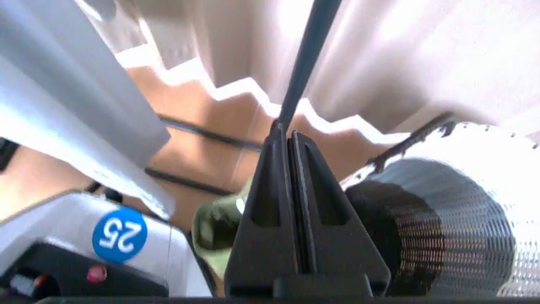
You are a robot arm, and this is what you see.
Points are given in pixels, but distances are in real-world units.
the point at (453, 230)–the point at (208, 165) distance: 27 inches
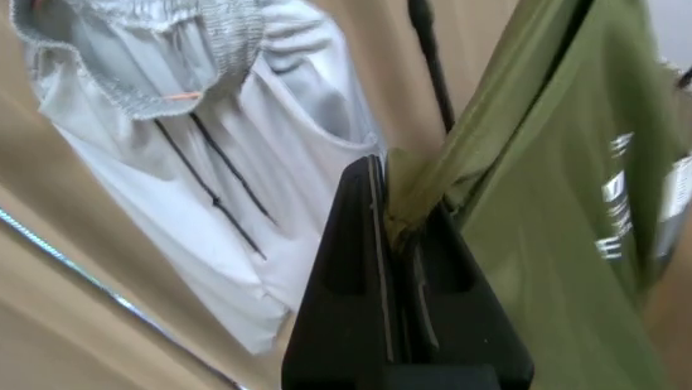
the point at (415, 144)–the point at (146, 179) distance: 29 inches
